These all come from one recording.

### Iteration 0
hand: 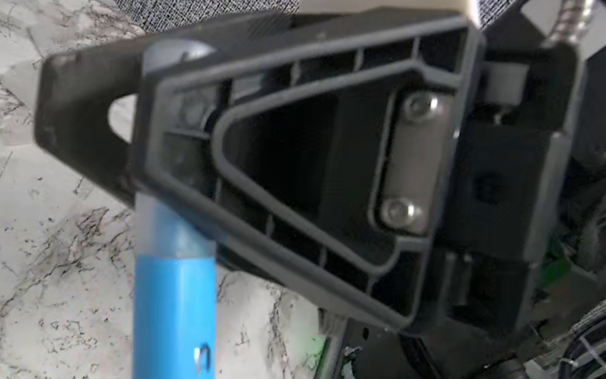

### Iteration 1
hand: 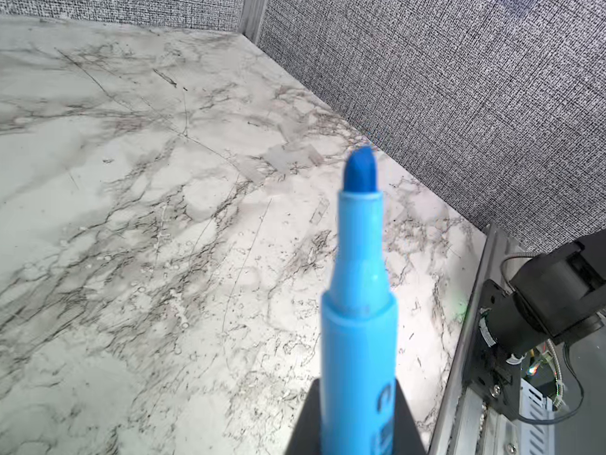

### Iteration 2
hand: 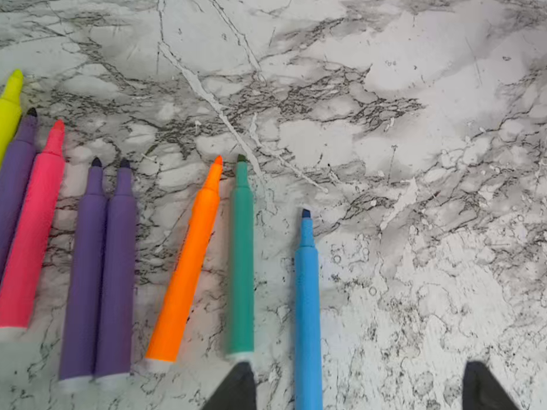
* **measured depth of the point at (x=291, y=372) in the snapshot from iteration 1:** 280 millimeters.
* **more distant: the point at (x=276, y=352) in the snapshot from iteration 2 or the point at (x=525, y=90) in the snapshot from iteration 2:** The point at (x=525, y=90) in the snapshot from iteration 2.
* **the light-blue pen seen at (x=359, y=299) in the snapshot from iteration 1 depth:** 55 millimeters.
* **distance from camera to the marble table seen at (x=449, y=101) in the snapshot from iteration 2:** 312 millimeters.
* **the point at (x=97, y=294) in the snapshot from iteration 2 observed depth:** 250 millimeters.
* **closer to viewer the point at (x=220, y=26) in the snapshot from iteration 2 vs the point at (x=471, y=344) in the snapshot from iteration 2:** The point at (x=471, y=344) in the snapshot from iteration 2.
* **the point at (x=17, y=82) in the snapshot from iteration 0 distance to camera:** 420 millimeters.
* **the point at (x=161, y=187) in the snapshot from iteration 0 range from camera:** 74 millimeters.
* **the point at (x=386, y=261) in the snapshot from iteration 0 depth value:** 122 millimeters.
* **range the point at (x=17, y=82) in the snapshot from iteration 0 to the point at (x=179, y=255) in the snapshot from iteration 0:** 420 millimeters.
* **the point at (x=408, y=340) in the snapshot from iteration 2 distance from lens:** 250 millimeters.
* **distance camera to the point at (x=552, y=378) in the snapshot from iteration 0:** 759 millimeters.
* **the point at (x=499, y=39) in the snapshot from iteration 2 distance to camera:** 339 millimeters.
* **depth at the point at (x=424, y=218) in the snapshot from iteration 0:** 128 millimeters.
